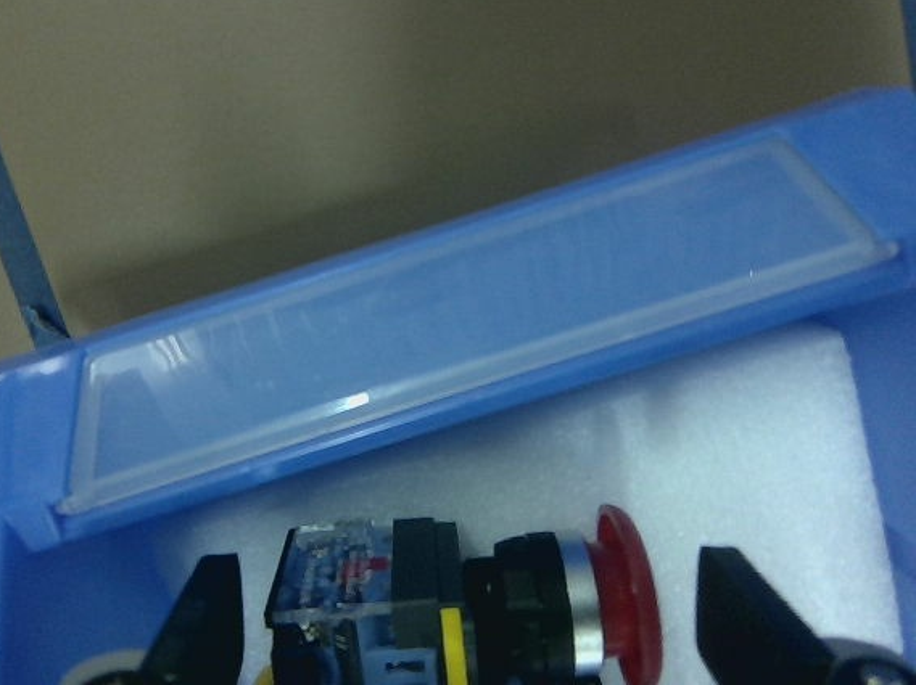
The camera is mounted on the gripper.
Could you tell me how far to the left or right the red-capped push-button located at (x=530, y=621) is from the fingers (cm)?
right by 1.2
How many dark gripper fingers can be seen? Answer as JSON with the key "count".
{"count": 2}
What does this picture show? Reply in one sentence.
A push-button switch with a red cap lies on white foam in a blue plastic bin, between the two dark fingers of a gripper.
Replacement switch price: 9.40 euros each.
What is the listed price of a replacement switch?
9.40 euros
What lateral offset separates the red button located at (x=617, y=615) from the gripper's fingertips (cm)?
right by 3.0
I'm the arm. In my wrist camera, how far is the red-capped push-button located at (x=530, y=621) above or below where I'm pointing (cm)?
down by 0.4
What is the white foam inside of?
A blue plastic bin
